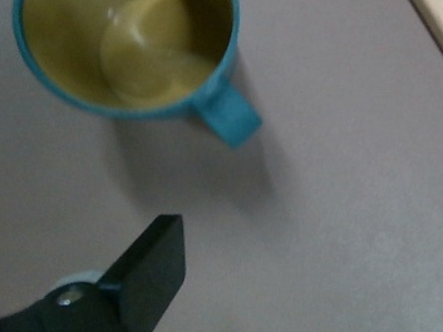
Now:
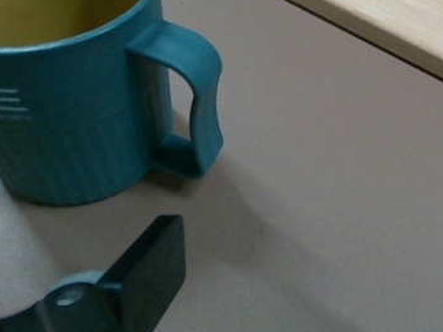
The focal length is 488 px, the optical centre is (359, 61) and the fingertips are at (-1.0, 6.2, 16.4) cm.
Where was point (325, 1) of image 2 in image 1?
out of view
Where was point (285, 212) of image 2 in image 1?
[294, 190]
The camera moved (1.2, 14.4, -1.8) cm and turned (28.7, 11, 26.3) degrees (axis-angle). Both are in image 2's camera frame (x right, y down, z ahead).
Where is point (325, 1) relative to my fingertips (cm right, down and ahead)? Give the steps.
In image 1: out of view, so can't triangulate
Depth by eye ≈ 31.0 cm
Right of the camera = (x - centre x) · depth / focal length = (325 - 359) · 31.0 / 488 = -2.2 cm
Down from the camera = (y - centre y) · depth / focal length = (1 - 61) · 31.0 / 488 = -3.8 cm
From the fingertips = (right, down, depth) - fingertips = (-2.2, -3.8, 31.0) - (-1.0, 6.2, 16.4) = (-1.2, -10.0, 14.6) cm
Between the fingers? no
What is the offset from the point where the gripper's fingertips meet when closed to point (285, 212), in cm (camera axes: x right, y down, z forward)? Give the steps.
In image 1: (294, 190)
Lens distortion: small
Without the rotation = (294, 190) rotated by (-28.7, -11, -26.3) degrees = (318, 580)
Disparity in y = 580 - 212 = 368 px
Pixels from centre = 580 - 61 = 519 px
Depth = (focal length · move down - pixels from centre · move ahead) / disparity = (488 · 14.4 - 519 · (-1.8)) / 368 = (7027.2 - (-934.2)) / 368 = 7961.4 / 368 = 21.6 cm
Right of the camera = (x - centre x) · depth / focal length = (285 - 359) · 21.6 / 488 = -3.3 cm
Down from the camera = (y - centre y) · depth / focal length = (212 - 61) · 21.6 / 488 = 6.7 cm
From the fingertips = (right, down, depth) - fingertips = (-3.3, 6.7, 21.6) - (-1.0, 6.2, 16.4) = (-2.3, 0.5, 5.2) cm
Between the fingers? no
